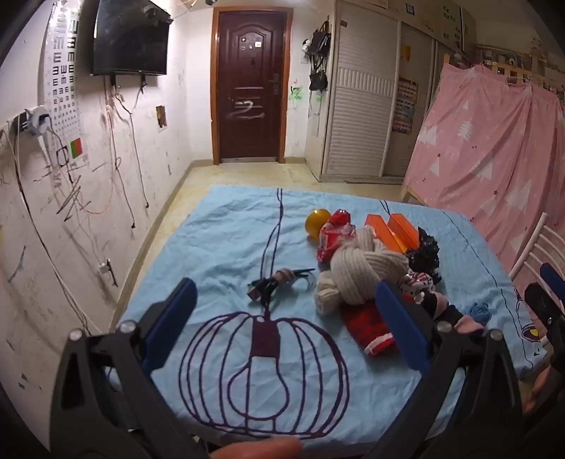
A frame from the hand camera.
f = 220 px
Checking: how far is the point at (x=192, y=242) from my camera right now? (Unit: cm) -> 27.3 cm
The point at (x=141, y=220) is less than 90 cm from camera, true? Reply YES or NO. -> NO
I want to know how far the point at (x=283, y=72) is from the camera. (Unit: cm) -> 205.8 cm
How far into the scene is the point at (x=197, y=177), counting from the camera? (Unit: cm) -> 225.2 cm
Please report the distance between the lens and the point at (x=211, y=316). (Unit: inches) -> 7.4 in
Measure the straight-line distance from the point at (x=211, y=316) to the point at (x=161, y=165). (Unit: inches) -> 68.1 in
